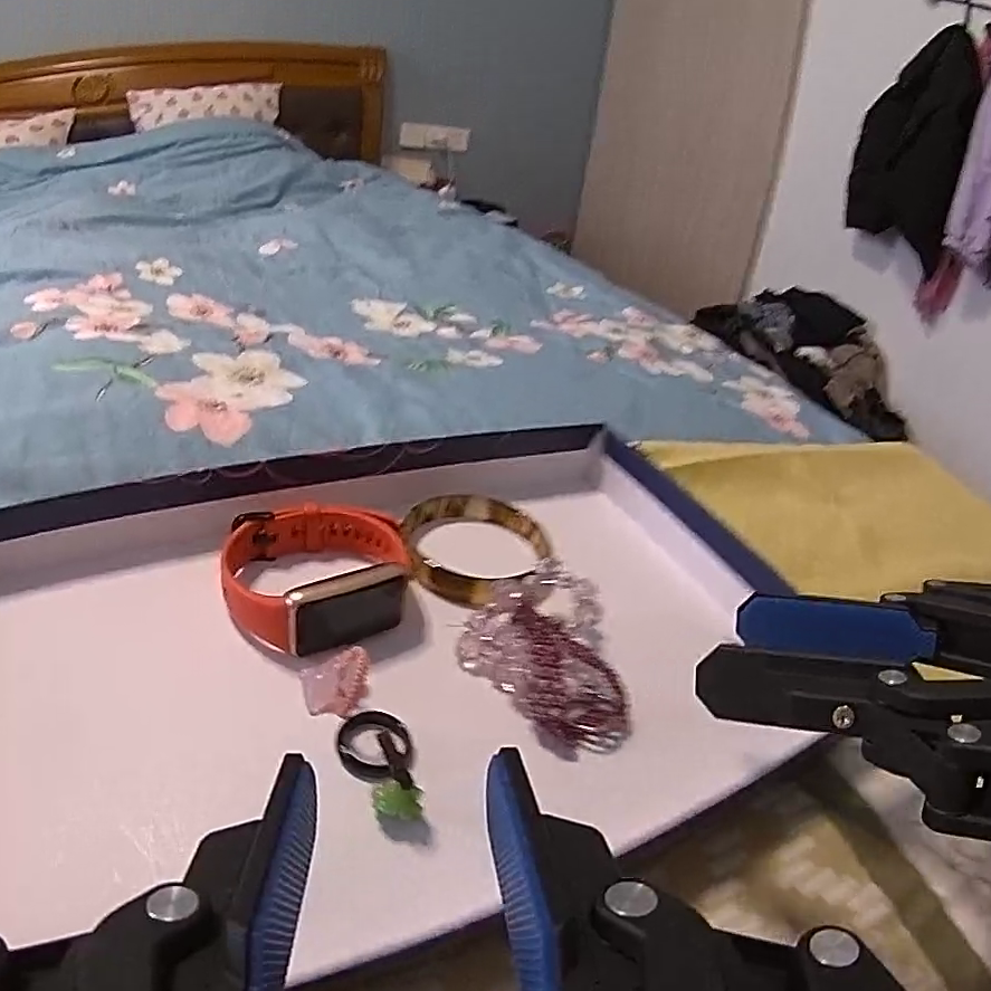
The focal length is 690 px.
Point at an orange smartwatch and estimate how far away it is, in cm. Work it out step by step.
Pixel: (326, 615)
Edge pixels: (223, 592), (409, 567)
Size in the image = √((409 − 223)² + (592 − 567)²) = 188 px
Real size ≈ 6.1 cm
Distance = focal length × real size ÷ size in the image = 690 × 6.1 ÷ 188 = 22.4 cm
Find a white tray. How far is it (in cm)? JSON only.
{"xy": [97, 721], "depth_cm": 19.5}
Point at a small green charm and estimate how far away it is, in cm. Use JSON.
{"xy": [394, 801], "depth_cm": 17.8}
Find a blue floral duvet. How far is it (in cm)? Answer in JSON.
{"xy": [183, 296], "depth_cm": 69.6}
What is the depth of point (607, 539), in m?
0.301
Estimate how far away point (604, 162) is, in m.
2.139
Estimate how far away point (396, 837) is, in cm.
18.0
